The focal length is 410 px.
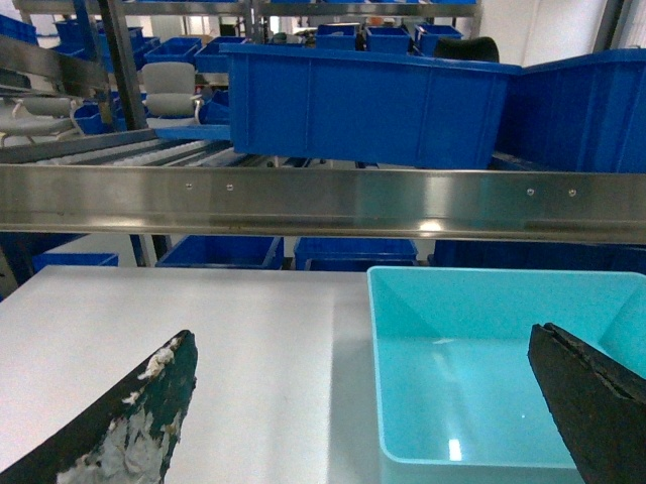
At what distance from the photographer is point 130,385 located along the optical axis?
3.03 inches

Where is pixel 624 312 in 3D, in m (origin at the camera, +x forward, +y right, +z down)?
(0.470, 0.341, 0.072)

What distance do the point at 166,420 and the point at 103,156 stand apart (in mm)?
980

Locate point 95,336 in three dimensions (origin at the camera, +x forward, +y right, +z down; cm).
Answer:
(52.0, -30.3, 11.0)

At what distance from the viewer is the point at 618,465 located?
0.077 meters

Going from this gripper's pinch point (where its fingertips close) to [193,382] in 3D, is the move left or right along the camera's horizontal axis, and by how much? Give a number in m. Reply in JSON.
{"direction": "left", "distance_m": 0.042}

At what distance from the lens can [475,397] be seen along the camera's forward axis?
429 millimetres

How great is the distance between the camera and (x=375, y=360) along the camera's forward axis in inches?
13.35

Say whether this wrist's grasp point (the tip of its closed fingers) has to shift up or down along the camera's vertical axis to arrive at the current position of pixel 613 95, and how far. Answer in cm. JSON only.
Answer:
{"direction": "up", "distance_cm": 22.0}

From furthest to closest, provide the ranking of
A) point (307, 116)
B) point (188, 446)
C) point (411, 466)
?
point (307, 116)
point (188, 446)
point (411, 466)

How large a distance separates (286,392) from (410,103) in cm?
47.8

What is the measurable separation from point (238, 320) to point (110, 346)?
158mm

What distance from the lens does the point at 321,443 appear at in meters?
0.381

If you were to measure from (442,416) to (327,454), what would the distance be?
12.2 cm

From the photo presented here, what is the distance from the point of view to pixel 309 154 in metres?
0.700

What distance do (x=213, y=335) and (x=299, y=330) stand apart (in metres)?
0.109

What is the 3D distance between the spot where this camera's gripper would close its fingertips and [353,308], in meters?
0.468

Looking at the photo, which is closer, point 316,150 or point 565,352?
point 565,352

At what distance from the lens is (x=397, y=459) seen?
265 millimetres

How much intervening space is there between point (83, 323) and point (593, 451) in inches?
23.79

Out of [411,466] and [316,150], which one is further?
[316,150]

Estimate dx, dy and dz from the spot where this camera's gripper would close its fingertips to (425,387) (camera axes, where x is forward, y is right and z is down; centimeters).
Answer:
(33.9, 9.3, 12.6)

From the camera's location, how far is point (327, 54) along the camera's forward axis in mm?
608

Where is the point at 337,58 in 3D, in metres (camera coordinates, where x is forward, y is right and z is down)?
(0.624, 0.009, -0.296)

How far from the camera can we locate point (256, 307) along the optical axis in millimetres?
569

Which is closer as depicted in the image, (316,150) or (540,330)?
(540,330)

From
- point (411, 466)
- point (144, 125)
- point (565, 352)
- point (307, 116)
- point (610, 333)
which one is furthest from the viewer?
point (144, 125)
